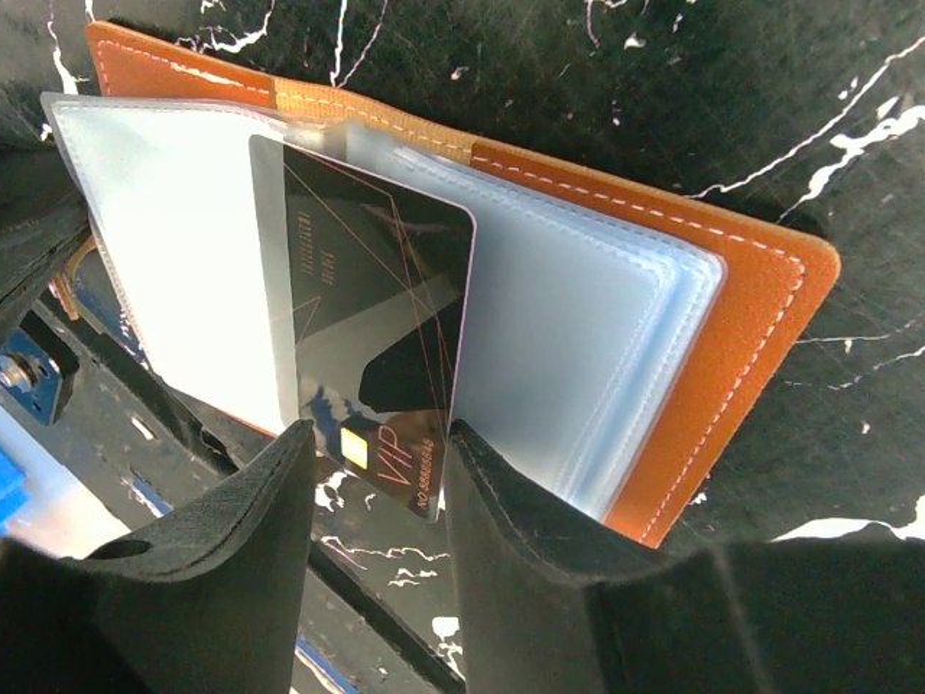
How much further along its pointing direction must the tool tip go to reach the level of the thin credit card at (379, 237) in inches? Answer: 0.5 in
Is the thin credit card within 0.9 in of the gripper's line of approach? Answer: No
